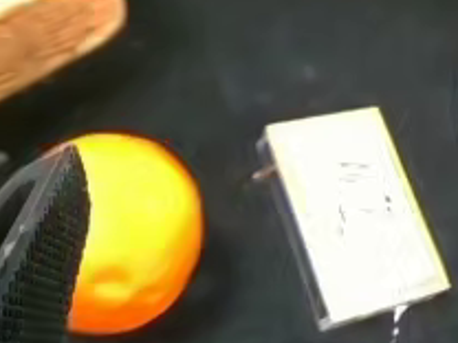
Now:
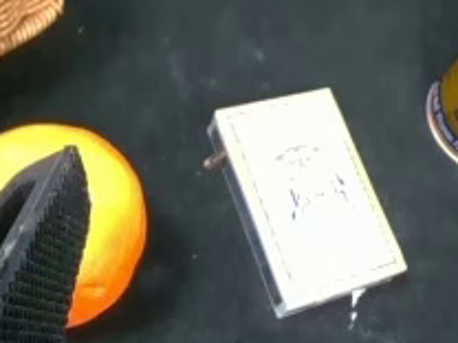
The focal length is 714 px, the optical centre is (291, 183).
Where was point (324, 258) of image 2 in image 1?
[369, 273]
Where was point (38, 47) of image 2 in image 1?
[100, 58]
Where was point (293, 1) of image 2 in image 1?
[344, 21]
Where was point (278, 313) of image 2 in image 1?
[322, 326]
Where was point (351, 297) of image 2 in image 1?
[394, 313]
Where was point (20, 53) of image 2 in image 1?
[83, 64]
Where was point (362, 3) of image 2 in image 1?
[410, 24]
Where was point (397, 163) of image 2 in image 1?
[441, 183]
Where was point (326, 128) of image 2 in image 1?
[374, 146]
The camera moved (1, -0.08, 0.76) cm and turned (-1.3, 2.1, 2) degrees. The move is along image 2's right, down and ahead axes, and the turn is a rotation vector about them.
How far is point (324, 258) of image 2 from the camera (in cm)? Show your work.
Match in image 1: (369, 273)
Lens distortion: small
With the camera's turn undone = (369, 273) rotated by (1.3, -2.1, -2) degrees = (345, 254)
Disparity in x = 345 - 324 = 21 px
Pixels from centre = 345 - 291 = 54 px
Depth = (focal length * move right - pixels from centre * move ahead) / disparity = (714 * 1 - 54 * 0.76) / 21 = (714 - 41.04) / 21 = 672.96 / 21 = 32.0 cm
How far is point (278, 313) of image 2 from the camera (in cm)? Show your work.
Match in image 1: (322, 326)
Lens distortion: small
With the camera's turn undone = (322, 326) rotated by (1.3, -2.1, -2) degrees = (300, 308)
Disparity in x = 300 - 278 = 22 px
Pixels from centre = 300 - 291 = 9 px
Depth = (focal length * move right - pixels from centre * move ahead) / disparity = (714 * 1 - 9 * 0.76) / 22 = (714 - 6.84) / 22 = 707.16 / 22 = 32.1 cm
